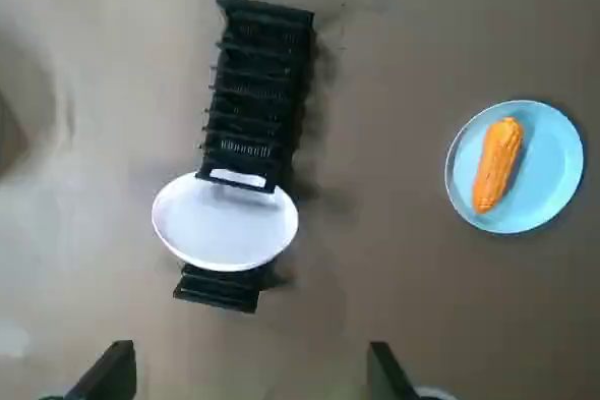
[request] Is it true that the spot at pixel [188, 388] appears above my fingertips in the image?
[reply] no
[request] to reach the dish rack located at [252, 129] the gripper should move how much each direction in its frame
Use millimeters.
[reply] 24 millimetres to the left, 115 millimetres up, 394 millimetres forward
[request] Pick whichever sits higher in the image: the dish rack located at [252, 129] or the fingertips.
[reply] the dish rack located at [252, 129]
